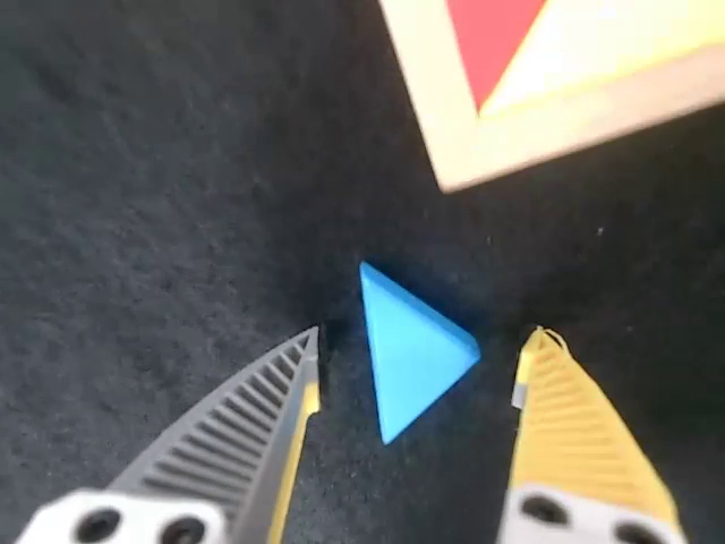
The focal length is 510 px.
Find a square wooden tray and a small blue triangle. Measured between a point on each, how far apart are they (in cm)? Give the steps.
Square wooden tray: at (544, 127), depth ≈ 10.1 cm
Small blue triangle: at (414, 350), depth ≈ 11.9 cm
Offset across the image ≈ 5.2 cm
Depth offset = 11.9 - 10.1 = 1.8 cm
Distance = √(offset across the image² + depth offset²) = √(5.2² + 1.8²) = 5.5 cm
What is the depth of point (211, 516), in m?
0.071
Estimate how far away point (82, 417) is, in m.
0.141
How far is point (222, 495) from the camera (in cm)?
7.9
